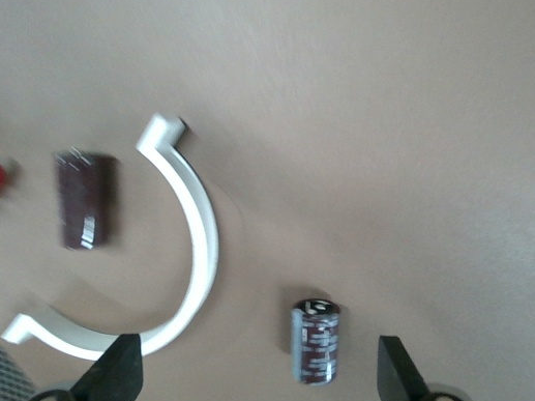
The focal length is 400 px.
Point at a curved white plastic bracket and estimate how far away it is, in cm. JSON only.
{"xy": [55, 330], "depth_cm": 28.4}
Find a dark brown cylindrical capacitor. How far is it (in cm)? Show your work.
Position in the image: (315, 317)
Edge pixels: (313, 385), (316, 299)
Size in pixels = sqrt((316 - 313)^2 + (385 - 299)^2) = 86 px
Physical size ≈ 5.4 cm
Distance from the camera = focal length * physical size / size in pixels = 400 * 5.4 / 86 = 25.1 cm
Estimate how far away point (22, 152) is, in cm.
28.1
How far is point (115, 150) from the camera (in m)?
0.271
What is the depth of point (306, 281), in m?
0.268
